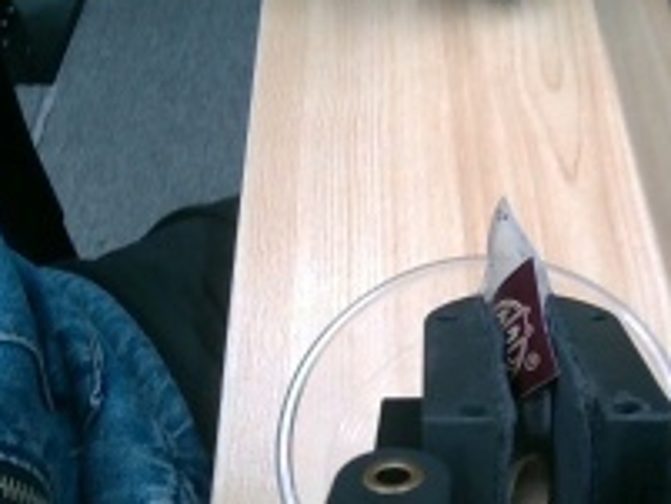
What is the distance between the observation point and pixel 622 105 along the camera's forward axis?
11.03 inches

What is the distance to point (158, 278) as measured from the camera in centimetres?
38.1

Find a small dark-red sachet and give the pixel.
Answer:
(515, 312)

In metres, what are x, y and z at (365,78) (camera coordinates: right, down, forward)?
(0.014, -0.073, 0.313)

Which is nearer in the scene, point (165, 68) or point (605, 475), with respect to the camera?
point (605, 475)

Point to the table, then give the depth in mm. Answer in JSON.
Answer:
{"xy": [415, 118], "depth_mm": 295}

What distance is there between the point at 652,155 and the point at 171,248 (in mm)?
247

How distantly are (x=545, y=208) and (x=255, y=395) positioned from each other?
0.121 m

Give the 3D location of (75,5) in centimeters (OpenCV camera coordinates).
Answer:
(-49.7, -47.9, 155.0)

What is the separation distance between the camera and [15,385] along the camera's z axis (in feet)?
0.809

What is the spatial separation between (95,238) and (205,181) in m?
0.187

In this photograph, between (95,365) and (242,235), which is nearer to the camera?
(242,235)

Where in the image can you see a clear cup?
(322, 405)

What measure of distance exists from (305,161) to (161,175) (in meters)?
0.992

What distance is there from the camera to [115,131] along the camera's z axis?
52.11 inches

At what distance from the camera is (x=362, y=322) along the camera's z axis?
0.244m

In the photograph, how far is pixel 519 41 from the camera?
12.28 inches

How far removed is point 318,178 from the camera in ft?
0.935

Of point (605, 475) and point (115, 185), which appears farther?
point (115, 185)

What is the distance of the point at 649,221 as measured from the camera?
0.246 m
